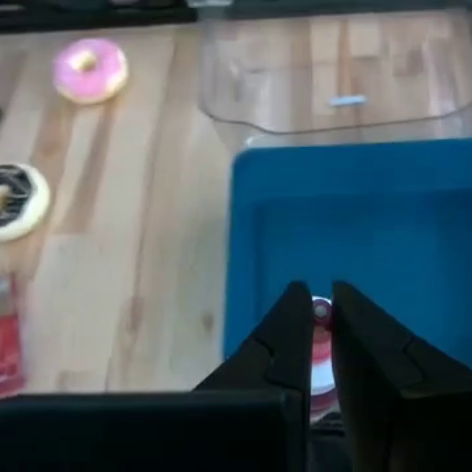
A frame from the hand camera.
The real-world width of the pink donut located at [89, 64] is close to 3.1 in.
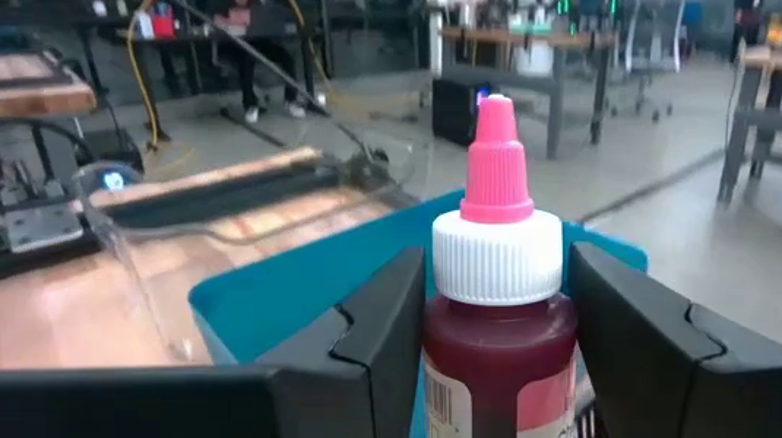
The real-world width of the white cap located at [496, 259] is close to 0.6 in.
